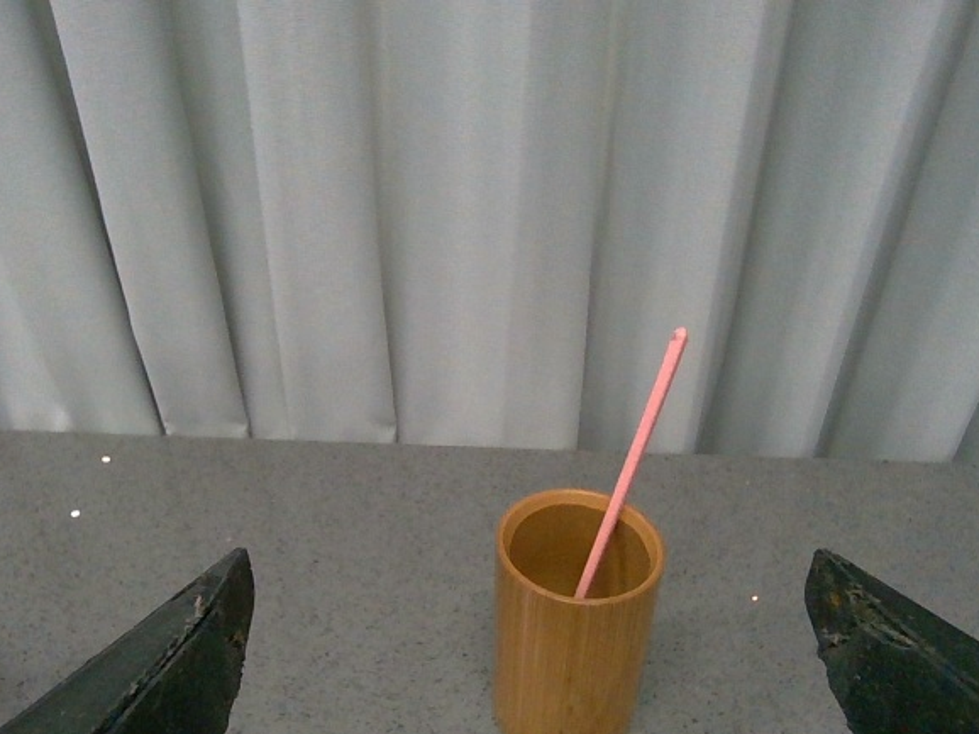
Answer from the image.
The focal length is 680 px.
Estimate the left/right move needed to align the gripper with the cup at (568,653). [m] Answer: right by 0.041
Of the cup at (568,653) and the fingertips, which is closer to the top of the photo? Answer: The fingertips
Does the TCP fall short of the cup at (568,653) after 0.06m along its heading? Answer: Yes
